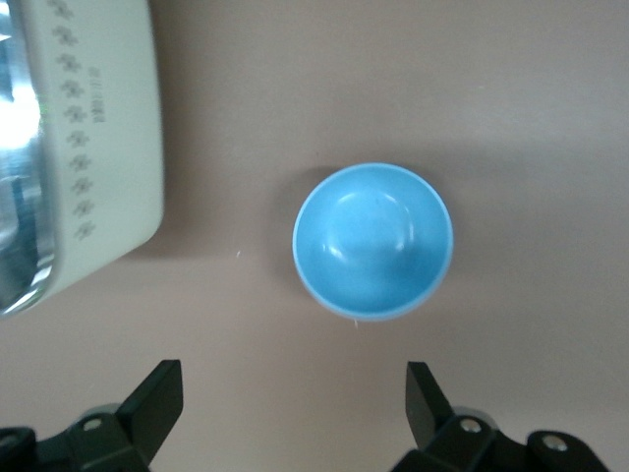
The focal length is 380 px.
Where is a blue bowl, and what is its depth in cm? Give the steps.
Pixel: (374, 238)
Endpoints: (293, 241), (452, 241)
Apparent span = 452 - 293 = 159 px
Real span: about 13.6 cm
Depth = focal length * real span / apparent span = 380 * 13.6 / 159 = 32.5 cm
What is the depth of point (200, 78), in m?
0.332
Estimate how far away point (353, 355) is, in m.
0.393
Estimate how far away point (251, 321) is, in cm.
38.3
